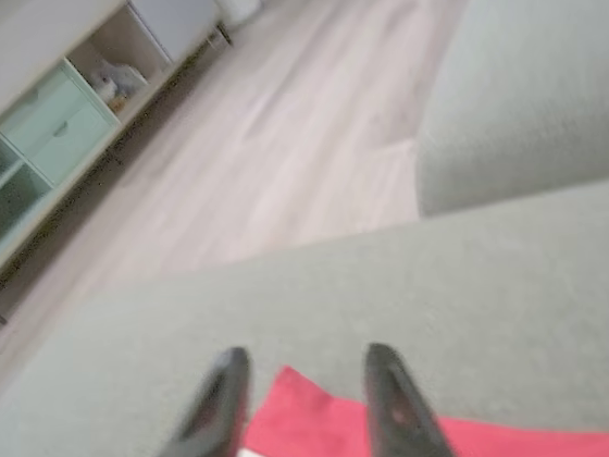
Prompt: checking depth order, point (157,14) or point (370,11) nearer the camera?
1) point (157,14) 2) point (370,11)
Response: 2

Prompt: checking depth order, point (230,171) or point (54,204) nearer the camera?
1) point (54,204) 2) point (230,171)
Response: 2

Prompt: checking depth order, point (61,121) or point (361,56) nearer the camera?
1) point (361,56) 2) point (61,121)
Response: 1

